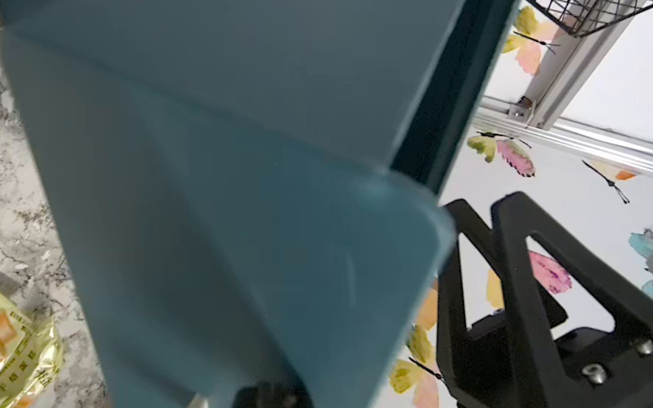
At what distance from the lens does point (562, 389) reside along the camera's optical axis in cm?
17.5

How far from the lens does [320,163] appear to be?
0.061m

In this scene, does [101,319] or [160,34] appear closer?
[160,34]

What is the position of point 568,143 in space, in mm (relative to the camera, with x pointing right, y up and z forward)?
(366, 94, 812)

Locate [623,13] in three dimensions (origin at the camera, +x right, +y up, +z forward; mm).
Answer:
(309, 192, 546)

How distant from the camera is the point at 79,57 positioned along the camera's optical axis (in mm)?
66

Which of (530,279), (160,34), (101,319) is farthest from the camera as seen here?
(530,279)

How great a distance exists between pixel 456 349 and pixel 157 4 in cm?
20.6

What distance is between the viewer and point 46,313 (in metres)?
0.359

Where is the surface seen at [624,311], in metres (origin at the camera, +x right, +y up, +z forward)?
(0.101, -0.033, 0.192)

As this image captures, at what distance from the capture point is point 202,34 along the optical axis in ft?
0.242

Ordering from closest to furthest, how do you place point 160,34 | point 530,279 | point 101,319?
1. point 160,34
2. point 101,319
3. point 530,279

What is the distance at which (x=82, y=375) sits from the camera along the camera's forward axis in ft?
1.472

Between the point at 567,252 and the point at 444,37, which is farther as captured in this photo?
the point at 567,252

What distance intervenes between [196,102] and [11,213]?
281 mm

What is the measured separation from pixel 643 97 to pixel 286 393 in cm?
78.5

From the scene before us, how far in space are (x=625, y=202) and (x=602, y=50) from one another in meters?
0.234

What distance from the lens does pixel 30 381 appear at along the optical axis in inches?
12.26

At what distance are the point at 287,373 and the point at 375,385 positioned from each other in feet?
0.052

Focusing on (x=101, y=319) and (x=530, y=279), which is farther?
(x=530, y=279)

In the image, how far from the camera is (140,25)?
0.073m

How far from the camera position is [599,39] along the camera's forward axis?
0.661m

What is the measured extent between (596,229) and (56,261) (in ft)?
2.378
